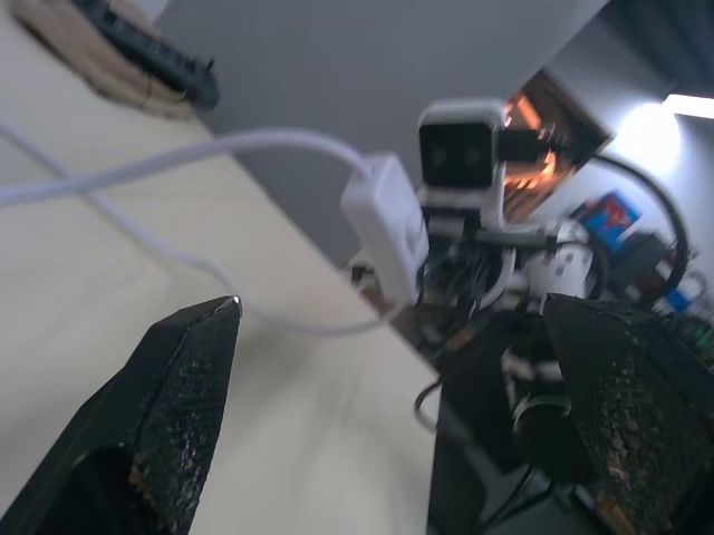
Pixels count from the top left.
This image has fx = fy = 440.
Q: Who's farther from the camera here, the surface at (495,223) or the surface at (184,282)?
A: The surface at (184,282)
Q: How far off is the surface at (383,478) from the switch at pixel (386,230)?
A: 29.1 cm
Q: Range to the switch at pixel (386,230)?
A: 14.4 cm
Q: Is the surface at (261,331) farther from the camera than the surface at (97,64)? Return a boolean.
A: False
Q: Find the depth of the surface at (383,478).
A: 36.5 cm
